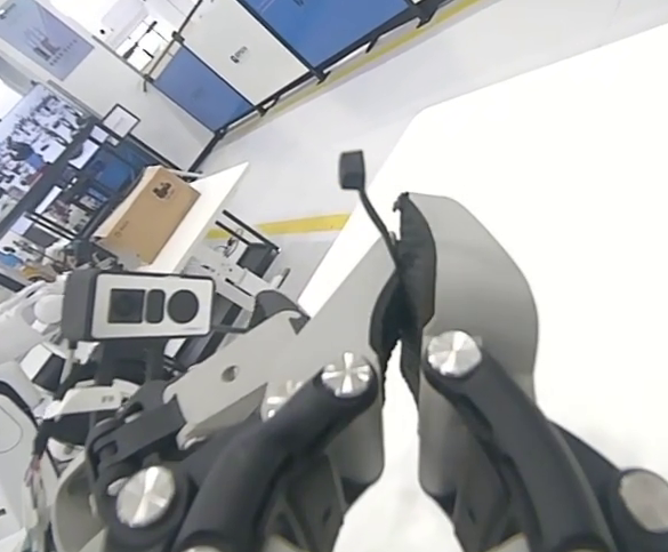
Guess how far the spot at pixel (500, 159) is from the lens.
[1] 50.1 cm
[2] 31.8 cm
1
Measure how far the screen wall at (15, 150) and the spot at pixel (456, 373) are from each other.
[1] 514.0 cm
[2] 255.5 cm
1
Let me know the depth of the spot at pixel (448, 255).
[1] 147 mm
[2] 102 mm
2
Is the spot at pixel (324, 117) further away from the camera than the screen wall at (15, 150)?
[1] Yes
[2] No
2
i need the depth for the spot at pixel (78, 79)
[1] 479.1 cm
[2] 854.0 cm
1
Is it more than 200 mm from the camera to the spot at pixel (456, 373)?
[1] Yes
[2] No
2
